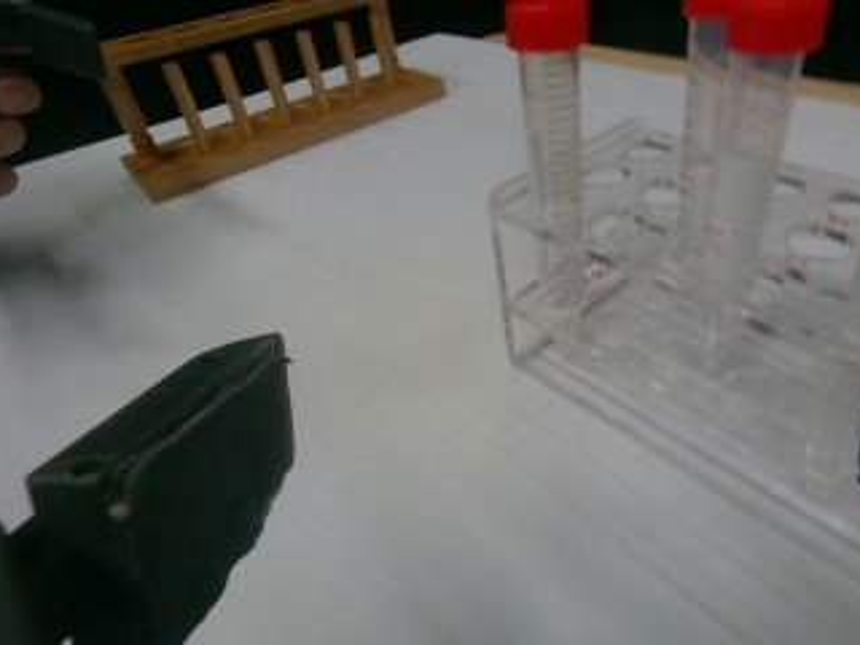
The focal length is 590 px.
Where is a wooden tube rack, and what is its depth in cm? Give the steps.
Pixel: (173, 167)
Edge pixels: (122, 125), (392, 35)
Span in the image = √((392 - 122)² + (125 - 35)²) = 285 px
True span ≈ 20.5 cm
Depth = focal length × true span / span in the image = 590 × 20.5 / 285 = 42.4 cm
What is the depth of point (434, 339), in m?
0.246
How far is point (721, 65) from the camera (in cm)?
16.6
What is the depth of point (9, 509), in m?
0.193
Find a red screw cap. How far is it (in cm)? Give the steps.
Pixel: (775, 28)
Edge pixels: (726, 28), (823, 28)
Span in the image = 823 - 726 = 97 px
True span ≈ 2.0 cm
Depth = focal length × true span / span in the image = 590 × 2.0 / 97 = 12.2 cm
